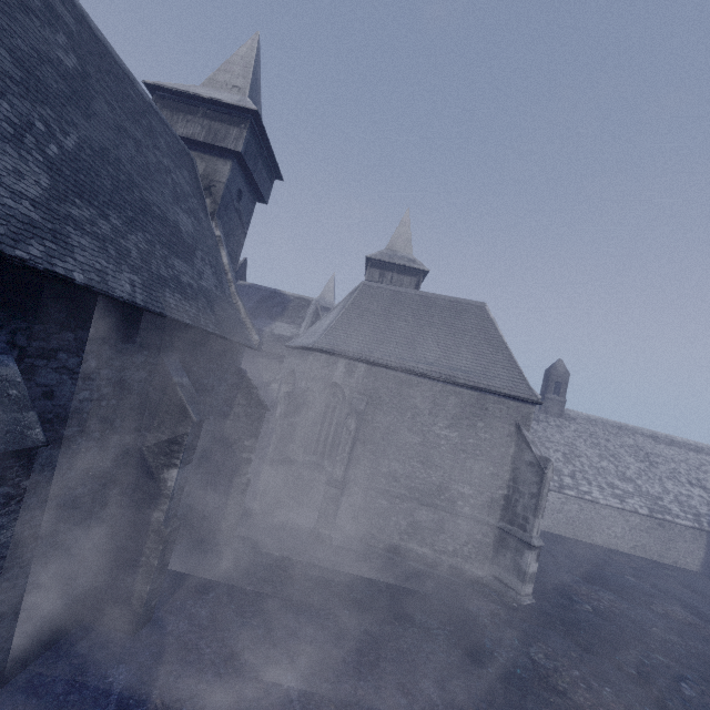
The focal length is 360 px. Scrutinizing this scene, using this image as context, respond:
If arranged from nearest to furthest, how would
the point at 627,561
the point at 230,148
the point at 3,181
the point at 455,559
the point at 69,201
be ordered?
1. the point at 3,181
2. the point at 69,201
3. the point at 230,148
4. the point at 455,559
5. the point at 627,561

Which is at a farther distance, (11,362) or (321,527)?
(321,527)

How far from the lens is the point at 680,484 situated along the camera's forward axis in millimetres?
26891

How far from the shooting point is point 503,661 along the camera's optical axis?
392 inches

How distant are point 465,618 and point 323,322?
44.9 ft

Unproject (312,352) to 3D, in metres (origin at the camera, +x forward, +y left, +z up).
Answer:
(16.94, 2.04, 0.13)

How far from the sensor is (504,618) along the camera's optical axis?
40.0ft

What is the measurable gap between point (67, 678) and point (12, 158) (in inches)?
346

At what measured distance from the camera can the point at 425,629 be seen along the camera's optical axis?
1051 centimetres

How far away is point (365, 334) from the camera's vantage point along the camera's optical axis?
17359 mm

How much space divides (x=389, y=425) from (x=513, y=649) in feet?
27.1

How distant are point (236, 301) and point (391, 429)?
834 centimetres

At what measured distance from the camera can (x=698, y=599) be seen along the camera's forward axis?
18766 mm

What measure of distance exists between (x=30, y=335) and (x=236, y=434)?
836 cm

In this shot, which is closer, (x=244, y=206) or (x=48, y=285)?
(x=48, y=285)

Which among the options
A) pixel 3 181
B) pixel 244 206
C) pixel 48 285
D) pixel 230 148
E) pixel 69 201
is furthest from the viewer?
pixel 244 206

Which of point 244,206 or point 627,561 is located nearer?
point 244,206

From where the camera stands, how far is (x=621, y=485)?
2592 centimetres

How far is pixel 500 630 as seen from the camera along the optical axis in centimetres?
1142

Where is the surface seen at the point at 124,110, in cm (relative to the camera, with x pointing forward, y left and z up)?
(884, 573, 609)

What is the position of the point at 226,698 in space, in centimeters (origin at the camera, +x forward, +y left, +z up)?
(687, 248, -665)

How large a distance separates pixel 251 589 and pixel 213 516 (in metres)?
3.20

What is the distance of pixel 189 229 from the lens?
1081cm
